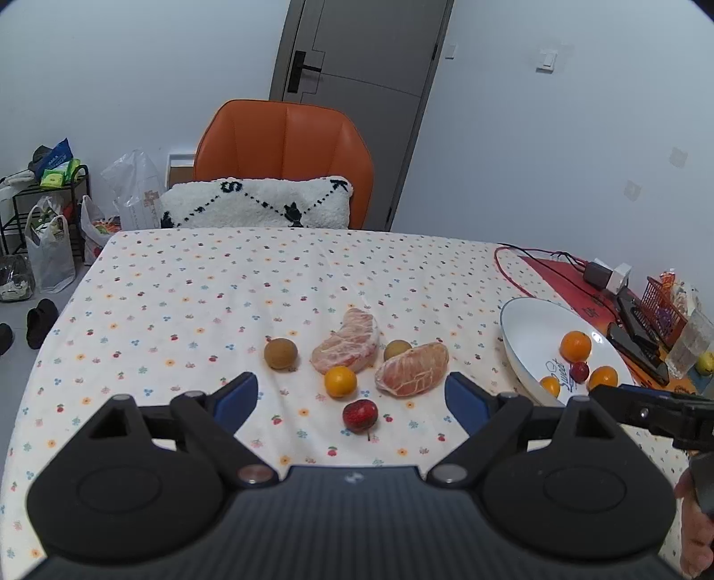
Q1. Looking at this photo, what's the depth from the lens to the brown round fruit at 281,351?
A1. Roughly 258 millimeters from the viewpoint.

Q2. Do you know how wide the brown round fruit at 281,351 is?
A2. That'd be about 27 millimeters.

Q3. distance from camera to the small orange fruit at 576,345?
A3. Depth: 337 millimeters.

